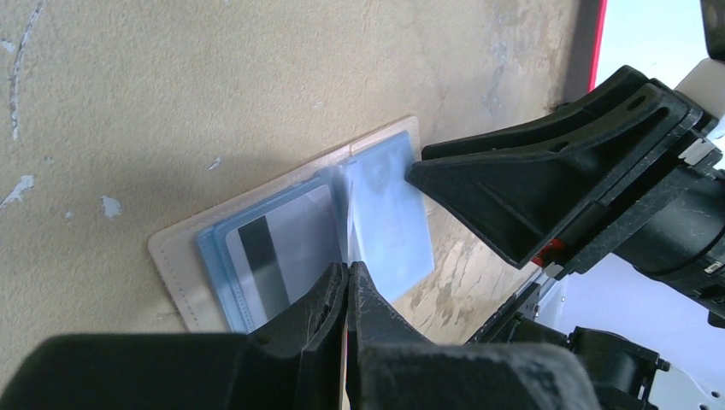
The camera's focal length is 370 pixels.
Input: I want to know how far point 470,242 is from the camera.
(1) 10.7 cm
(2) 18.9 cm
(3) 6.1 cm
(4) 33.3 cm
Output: 4
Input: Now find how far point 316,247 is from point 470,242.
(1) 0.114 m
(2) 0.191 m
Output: 2
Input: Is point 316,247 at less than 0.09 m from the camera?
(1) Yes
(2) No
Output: 2
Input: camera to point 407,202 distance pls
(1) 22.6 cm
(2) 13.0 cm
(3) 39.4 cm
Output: 1
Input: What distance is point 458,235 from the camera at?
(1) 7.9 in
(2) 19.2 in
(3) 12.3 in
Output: 3
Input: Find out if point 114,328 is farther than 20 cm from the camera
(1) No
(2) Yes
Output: 1
